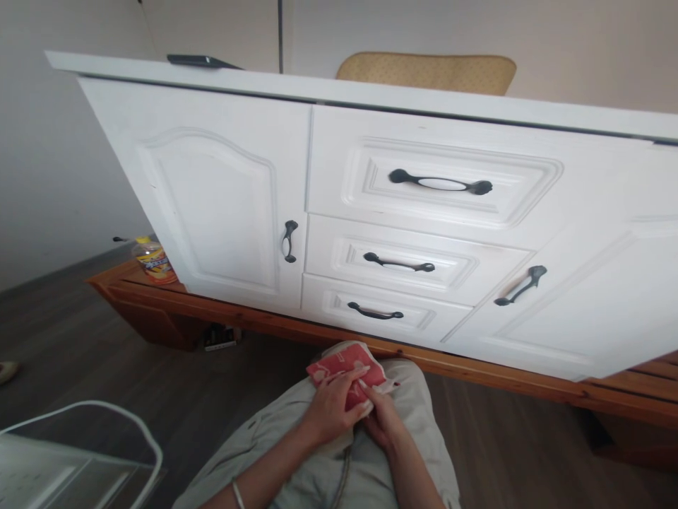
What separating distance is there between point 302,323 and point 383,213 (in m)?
0.543

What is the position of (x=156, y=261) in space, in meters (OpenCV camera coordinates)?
(-0.604, 0.032, 0.737)

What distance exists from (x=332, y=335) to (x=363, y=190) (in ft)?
1.864

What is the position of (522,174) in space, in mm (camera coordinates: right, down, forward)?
(239, -138, 278)

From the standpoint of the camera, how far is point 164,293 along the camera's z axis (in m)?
0.785

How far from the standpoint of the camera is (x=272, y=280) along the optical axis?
0.590 m

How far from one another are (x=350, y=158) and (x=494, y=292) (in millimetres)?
439

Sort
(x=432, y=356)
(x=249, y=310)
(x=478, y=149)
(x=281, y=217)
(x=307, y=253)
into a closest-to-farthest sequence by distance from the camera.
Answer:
(x=478, y=149) < (x=281, y=217) < (x=307, y=253) < (x=432, y=356) < (x=249, y=310)

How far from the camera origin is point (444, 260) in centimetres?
41.7

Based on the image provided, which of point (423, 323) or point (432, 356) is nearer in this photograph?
point (423, 323)

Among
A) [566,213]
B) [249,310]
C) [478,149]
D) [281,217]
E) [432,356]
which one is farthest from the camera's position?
[249,310]

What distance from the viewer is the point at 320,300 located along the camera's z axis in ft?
1.965

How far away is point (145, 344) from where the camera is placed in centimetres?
110.6

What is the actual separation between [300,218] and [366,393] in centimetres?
48.3

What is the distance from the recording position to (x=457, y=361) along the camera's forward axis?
2.092 feet

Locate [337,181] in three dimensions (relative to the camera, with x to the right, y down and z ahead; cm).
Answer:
(-0.2, -15.3, 34.0)

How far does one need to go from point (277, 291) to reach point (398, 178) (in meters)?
0.493

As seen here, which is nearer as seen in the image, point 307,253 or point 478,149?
point 478,149

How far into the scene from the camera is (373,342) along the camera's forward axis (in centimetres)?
66.2

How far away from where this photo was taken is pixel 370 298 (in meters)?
0.540

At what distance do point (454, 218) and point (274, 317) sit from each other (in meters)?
0.630

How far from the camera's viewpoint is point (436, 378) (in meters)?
1.063

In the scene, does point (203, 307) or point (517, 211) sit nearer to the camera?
point (517, 211)
